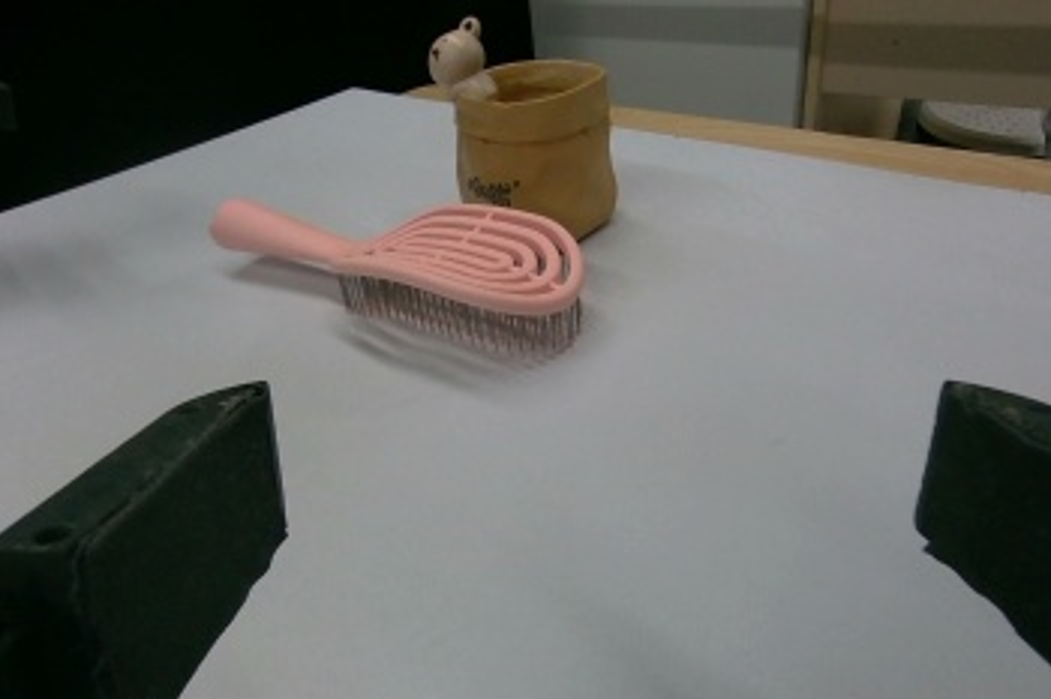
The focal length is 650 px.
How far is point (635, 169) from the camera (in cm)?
40.8
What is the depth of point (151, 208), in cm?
47.2
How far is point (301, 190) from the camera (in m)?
0.46
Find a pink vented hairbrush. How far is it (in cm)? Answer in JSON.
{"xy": [472, 274], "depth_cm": 25.8}
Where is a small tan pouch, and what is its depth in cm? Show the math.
Position in the image: (533, 133)
Edges: (457, 150), (608, 150)
Size in pixels = 608 − 457 = 151 px
Real size ≈ 7.4 cm
Distance from the camera = focal length × real size ÷ size in pixels = 650 × 7.4 ÷ 151 = 31.9 cm
